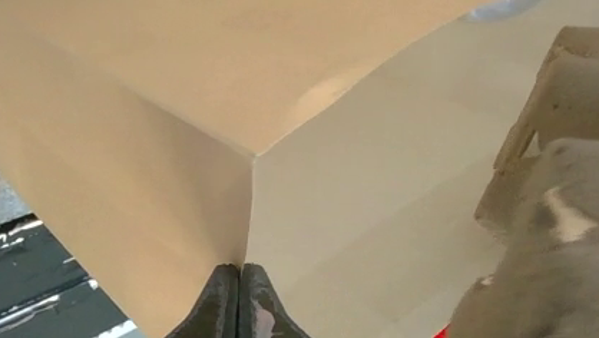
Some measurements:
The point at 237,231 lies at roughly 13.5cm from the camera.
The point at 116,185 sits 17.4cm from the camera.
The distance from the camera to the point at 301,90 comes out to 13.7cm.
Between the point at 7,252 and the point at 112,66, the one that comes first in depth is the point at 112,66.
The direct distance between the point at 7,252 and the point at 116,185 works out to 25.6cm.
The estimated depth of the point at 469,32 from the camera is 16.5cm.
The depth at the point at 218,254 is 14.6cm.
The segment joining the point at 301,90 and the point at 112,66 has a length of 5.1cm.
